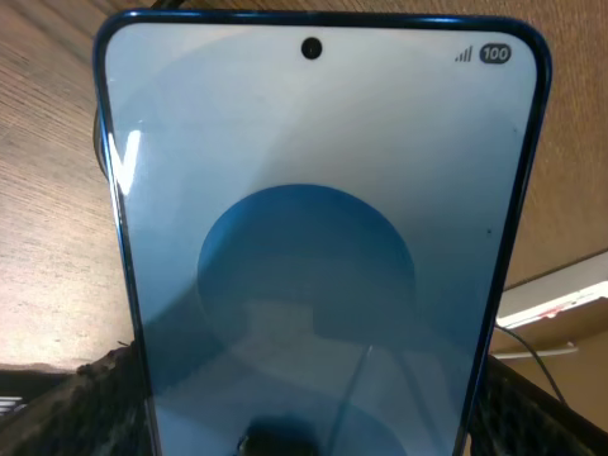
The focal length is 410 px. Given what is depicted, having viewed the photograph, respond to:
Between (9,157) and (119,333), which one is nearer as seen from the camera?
(9,157)

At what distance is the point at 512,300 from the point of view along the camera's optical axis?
40.2 centimetres

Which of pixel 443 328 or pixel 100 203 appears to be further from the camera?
pixel 100 203

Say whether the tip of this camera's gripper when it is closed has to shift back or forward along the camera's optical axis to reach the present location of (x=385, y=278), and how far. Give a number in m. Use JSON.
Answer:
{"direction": "back", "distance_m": 0.019}

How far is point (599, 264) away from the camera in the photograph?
36.3 centimetres

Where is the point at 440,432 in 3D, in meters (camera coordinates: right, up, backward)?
(0.030, -0.045, -0.089)

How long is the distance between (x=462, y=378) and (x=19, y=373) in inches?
15.79

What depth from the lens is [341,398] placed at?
8.7 centimetres

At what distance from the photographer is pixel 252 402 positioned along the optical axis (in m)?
0.088

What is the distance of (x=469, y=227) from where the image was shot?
2.79 inches

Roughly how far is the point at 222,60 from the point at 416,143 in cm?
3.3

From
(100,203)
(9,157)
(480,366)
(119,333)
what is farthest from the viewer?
(119,333)

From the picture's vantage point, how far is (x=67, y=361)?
35.9 centimetres

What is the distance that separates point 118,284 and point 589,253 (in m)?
0.389

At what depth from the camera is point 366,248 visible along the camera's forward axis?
0.074 meters

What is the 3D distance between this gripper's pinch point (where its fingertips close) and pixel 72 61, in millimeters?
126

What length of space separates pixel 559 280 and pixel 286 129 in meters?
0.402

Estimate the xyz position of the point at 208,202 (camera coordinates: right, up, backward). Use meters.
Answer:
(-0.016, 0.004, -0.071)

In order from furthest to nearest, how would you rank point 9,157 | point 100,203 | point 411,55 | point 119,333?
point 119,333
point 100,203
point 9,157
point 411,55

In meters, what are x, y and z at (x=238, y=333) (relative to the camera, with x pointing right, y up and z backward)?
(-0.013, -0.021, -0.082)

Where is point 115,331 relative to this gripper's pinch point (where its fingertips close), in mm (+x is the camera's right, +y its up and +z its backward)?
(-147, -46, -226)

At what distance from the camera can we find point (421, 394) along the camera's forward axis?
0.085 metres

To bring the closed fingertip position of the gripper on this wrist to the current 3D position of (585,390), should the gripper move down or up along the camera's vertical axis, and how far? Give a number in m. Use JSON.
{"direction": "down", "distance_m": 0.232}

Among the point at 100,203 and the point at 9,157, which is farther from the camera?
the point at 100,203

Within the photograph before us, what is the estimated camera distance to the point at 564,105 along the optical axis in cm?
19.5

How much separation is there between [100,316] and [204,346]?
0.818 ft
